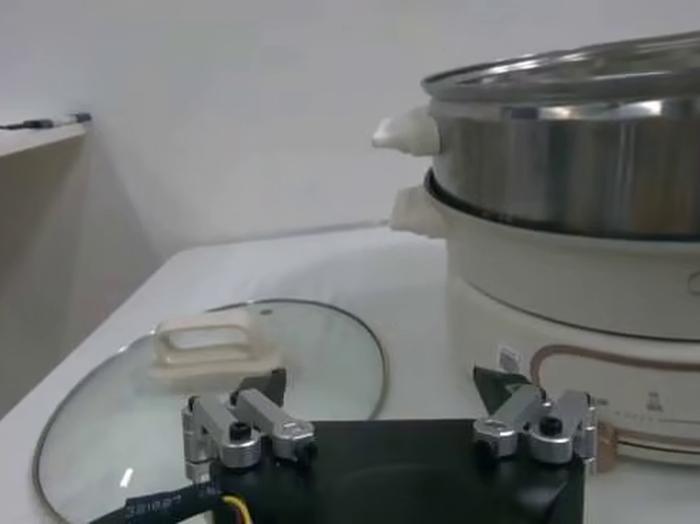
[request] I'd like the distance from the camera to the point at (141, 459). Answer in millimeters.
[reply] approximately 343 millimeters
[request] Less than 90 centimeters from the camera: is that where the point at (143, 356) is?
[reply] yep
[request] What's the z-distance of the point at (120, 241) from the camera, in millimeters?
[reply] approximately 757 millimeters
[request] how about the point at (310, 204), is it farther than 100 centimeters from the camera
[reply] nope
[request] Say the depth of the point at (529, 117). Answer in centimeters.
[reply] approximately 22.3 centimeters
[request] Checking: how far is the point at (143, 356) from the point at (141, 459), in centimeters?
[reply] approximately 14.9 centimeters
